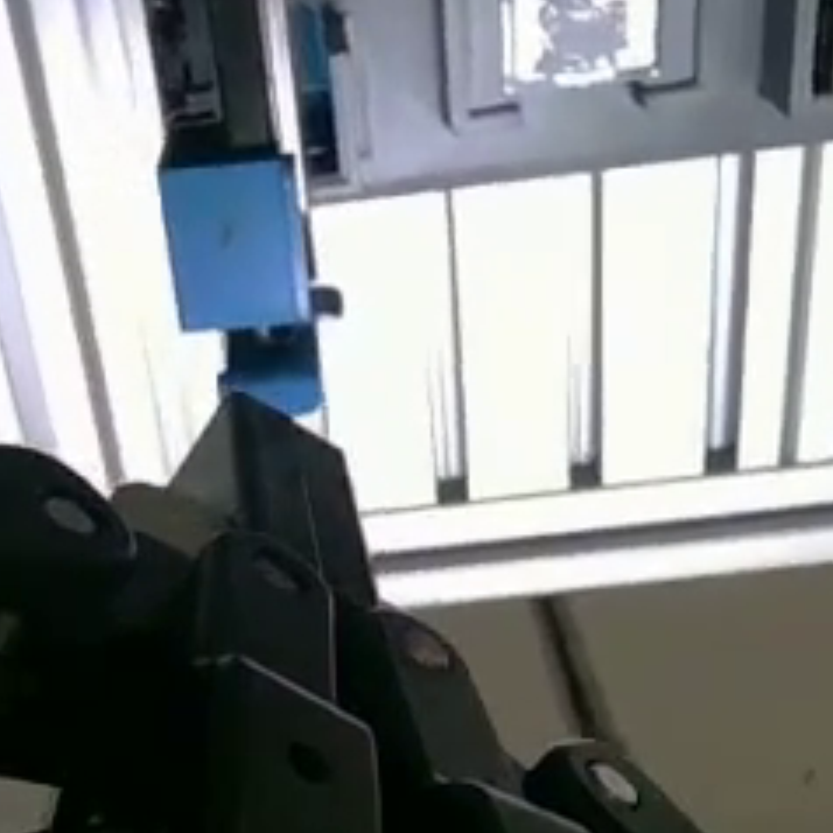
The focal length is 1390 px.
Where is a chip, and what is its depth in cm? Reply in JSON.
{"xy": [582, 1], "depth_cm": 31.8}
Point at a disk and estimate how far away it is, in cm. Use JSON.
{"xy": [239, 243], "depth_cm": 20.7}
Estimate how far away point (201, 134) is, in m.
0.204
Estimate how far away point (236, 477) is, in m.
0.142
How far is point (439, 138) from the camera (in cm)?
34.6
